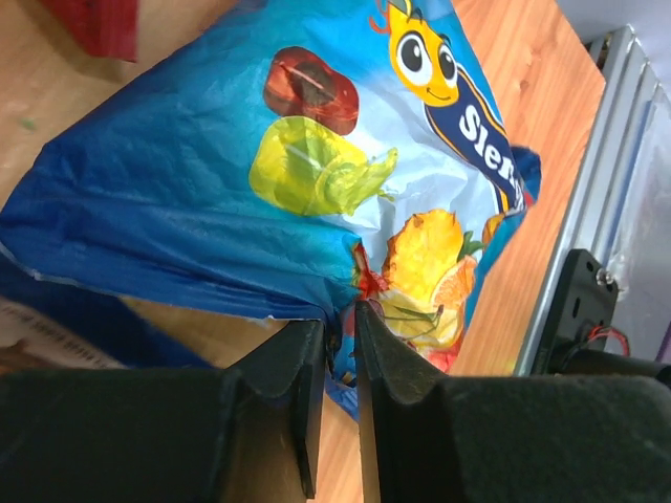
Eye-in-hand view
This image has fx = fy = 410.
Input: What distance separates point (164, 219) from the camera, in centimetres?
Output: roughly 10.8 centimetres
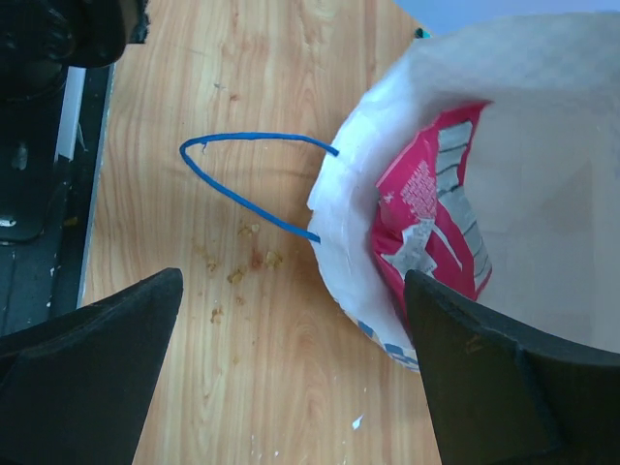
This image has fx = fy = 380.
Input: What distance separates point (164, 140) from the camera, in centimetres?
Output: roughly 25.8 centimetres
